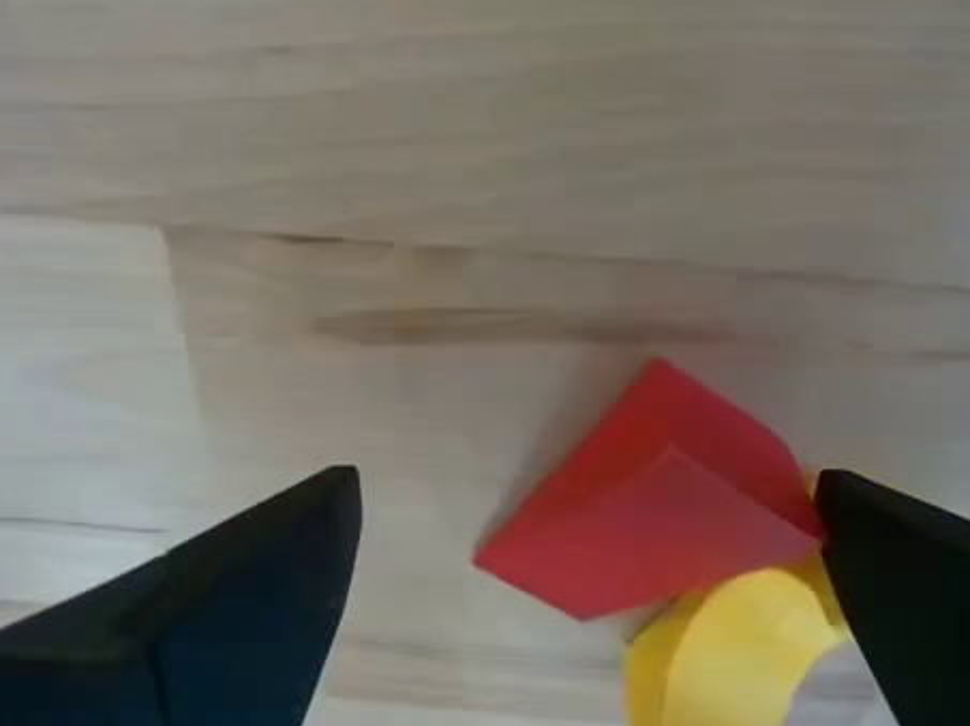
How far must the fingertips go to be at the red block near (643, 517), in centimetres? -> 1.0
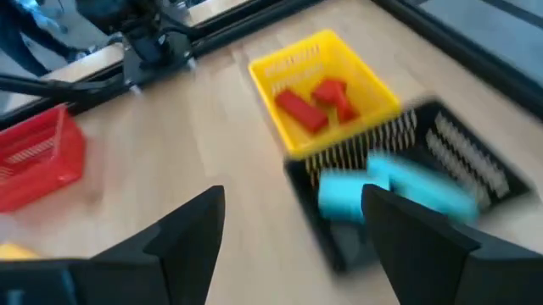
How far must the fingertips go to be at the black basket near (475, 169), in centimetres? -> 20.2
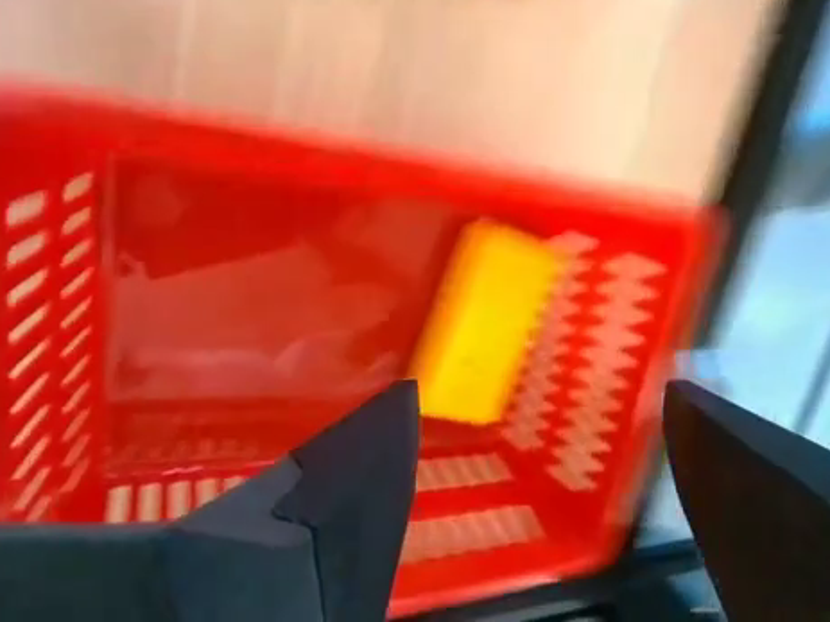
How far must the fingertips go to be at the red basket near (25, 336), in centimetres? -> 9.8
